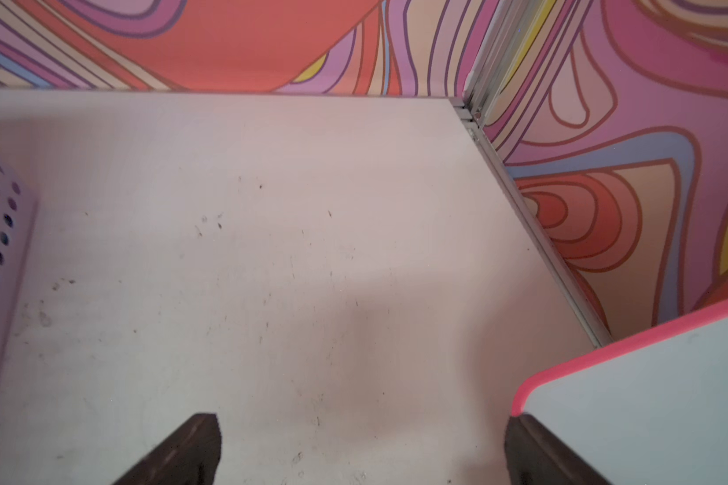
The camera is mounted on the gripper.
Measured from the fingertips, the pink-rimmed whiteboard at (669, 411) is 4.9 inches away.
